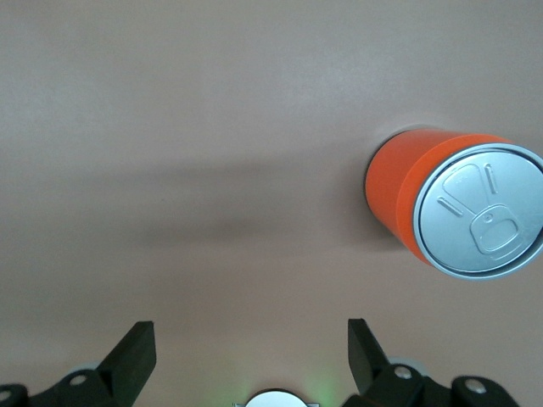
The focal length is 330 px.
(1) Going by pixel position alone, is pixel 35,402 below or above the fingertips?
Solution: Below
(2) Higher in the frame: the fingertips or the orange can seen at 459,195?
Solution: The orange can seen at 459,195
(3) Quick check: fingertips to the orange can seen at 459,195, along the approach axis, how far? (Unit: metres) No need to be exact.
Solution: 0.21 m
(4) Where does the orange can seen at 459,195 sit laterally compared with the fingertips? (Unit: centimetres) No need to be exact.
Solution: Right 22 cm
